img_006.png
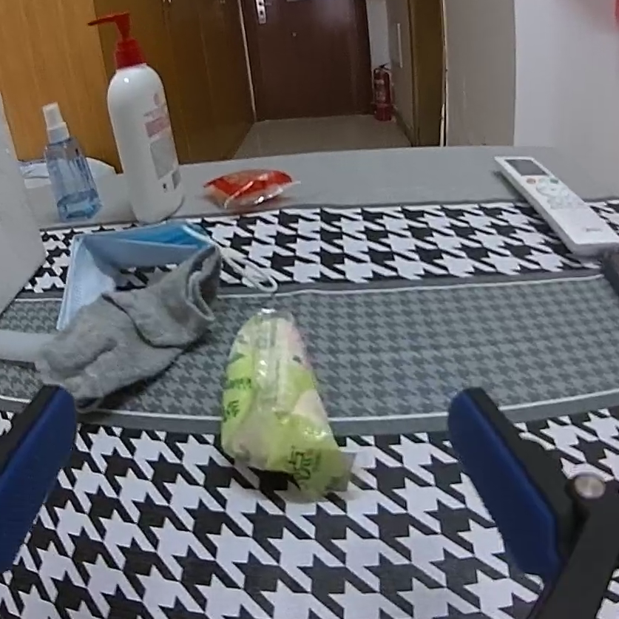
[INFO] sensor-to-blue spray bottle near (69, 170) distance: 43.8cm.
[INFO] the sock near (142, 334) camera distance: 25.8cm.
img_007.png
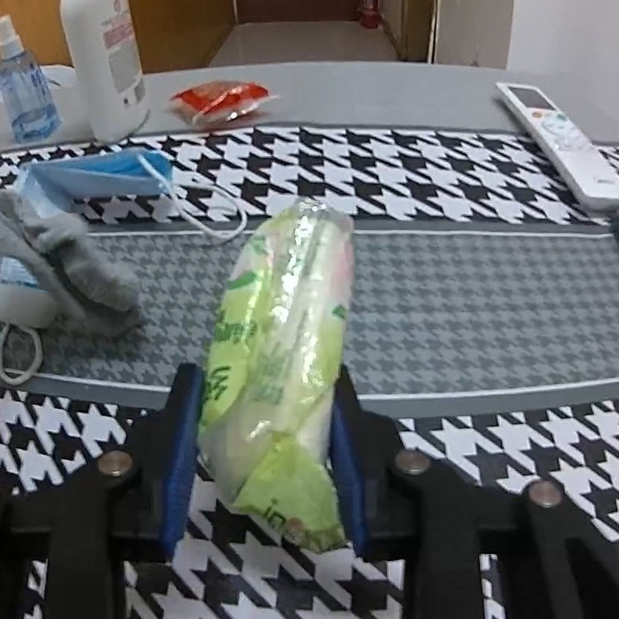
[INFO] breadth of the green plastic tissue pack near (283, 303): 3.3cm.
